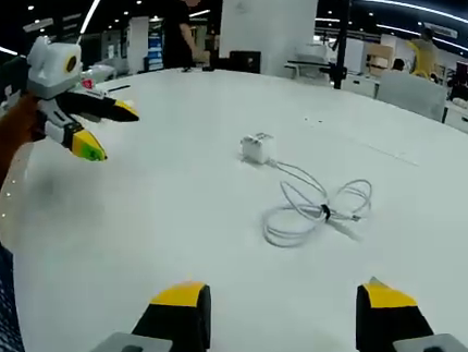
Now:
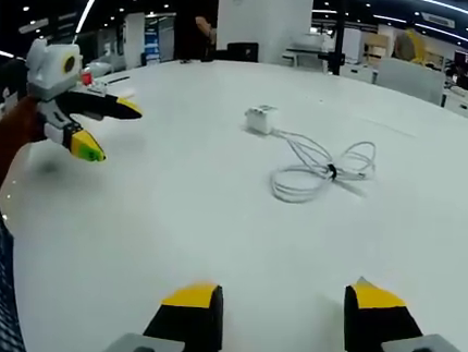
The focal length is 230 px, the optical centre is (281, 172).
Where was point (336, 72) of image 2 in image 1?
[338, 85]
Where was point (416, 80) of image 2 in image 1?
[417, 93]
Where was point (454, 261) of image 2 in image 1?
[442, 307]
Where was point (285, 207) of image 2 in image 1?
[277, 251]
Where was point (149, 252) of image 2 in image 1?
[143, 296]
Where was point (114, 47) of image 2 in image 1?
[118, 49]
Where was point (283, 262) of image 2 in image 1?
[271, 313]
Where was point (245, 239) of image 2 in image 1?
[235, 288]
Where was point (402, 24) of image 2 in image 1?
[405, 34]
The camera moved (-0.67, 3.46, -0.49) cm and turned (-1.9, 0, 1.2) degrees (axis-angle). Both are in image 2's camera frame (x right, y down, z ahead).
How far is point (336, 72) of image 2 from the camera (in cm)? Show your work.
Same point in image 1: (338, 85)
Lens distortion: too large to triangulate
Estimated depth ≈ 106.6 cm
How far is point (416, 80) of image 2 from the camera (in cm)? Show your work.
Same point in image 1: (417, 93)
Lens distortion: too large to triangulate
Estimated depth ≈ 121.6 cm
